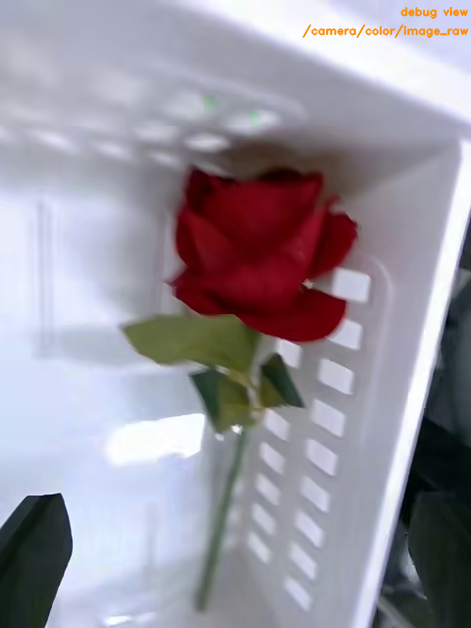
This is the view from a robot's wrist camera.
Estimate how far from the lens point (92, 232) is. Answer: 0.184 meters
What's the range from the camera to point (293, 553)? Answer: 0.242 meters
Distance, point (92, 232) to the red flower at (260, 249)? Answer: 0.082 meters
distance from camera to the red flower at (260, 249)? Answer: 0.165 meters
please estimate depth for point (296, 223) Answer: 0.162 meters
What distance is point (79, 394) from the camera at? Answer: 0.202 meters
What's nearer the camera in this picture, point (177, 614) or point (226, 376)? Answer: point (226, 376)
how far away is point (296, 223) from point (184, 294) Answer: 0.063 meters
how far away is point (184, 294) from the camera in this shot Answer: 0.188 meters
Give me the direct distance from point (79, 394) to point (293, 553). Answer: 0.166 meters
